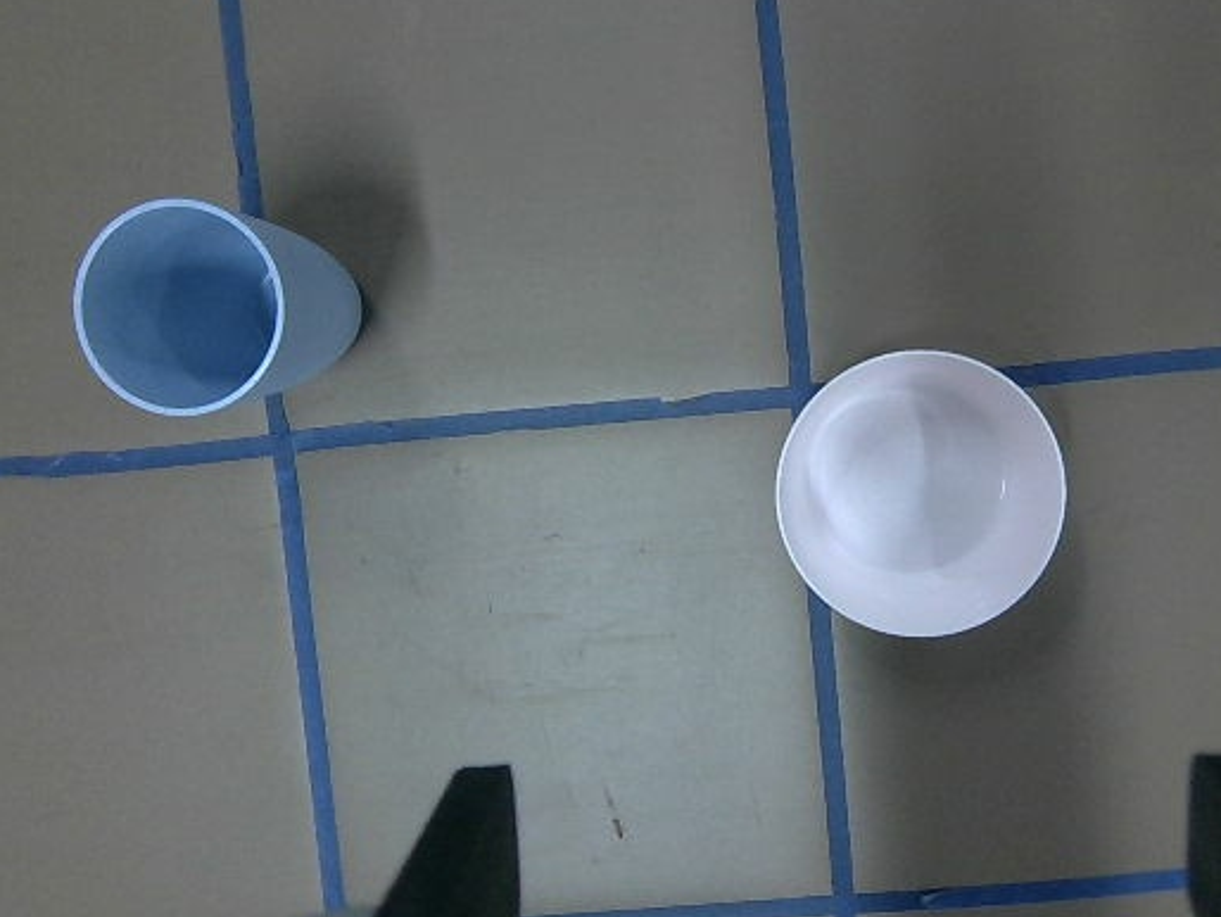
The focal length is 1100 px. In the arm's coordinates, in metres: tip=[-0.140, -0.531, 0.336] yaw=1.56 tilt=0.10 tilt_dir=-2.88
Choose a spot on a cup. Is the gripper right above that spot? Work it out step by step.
Cup: pixel (207, 307)
Going straight down, the gripper lands at: (814, 503)
Error right in the image ≈ -0.259 m
Error up in the image ≈ 0.092 m
Image right, in the arm's axes = (cos(yaw), sin(yaw)) = (cos(1.56), sin(1.56)) = (0.011, 1.000)
Image up, in the arm's axes = (-sin(yaw), cos(yaw)) = (-1.000, 0.011)
Move = error right · image right + error up · image up = -0.259 · (0.011, 1.000) + 0.092 · (-1.000, 0.011) = (-0.095, -0.258) m
New position = tip + move = (-0.140, -0.531) + (-0.095, -0.258) = (-0.235, -0.789) m
Distance to move = √((-0.095)² + (-0.258)²) = 0.275 m
Lined up (within 0.02 m)? 0.275 ≥ 0.02, so no
